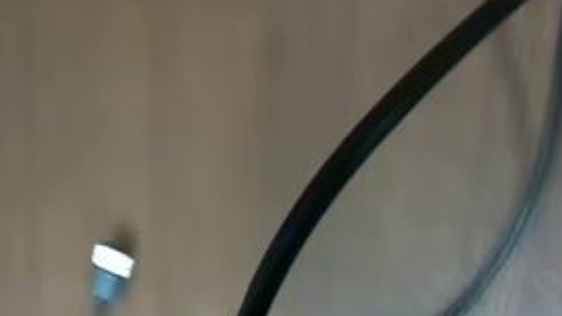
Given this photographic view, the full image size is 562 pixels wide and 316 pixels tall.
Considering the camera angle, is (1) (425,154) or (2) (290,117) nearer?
(1) (425,154)

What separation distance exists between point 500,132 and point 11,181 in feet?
0.849

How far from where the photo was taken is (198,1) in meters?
0.244

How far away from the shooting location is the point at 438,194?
20.5 cm

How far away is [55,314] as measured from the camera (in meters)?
0.350

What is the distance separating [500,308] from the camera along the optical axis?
0.662ft

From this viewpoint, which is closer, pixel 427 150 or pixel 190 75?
pixel 427 150

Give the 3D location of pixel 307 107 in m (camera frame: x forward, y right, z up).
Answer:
(0.227, 0.008, 0.017)

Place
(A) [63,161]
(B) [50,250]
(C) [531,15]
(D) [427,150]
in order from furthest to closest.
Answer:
(B) [50,250] → (A) [63,161] → (D) [427,150] → (C) [531,15]

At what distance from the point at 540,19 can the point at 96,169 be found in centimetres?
20.1

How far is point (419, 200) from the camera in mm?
209

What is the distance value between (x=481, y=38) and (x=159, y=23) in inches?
5.01

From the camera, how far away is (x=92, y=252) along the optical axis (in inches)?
12.50

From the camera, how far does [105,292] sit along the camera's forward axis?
0.318 metres

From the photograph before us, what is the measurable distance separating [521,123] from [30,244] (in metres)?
0.262

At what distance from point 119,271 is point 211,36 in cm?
12.5

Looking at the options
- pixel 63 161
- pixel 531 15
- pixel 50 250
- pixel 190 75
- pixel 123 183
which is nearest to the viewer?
pixel 531 15

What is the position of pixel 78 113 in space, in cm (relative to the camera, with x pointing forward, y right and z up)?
(30.2, -9.3, 2.0)

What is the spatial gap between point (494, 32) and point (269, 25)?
76 millimetres

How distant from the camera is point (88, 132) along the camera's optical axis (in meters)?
0.301

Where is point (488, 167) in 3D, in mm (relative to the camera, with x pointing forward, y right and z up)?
(194, 58, -2)

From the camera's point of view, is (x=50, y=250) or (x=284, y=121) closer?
(x=284, y=121)

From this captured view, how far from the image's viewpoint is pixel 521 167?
189 mm
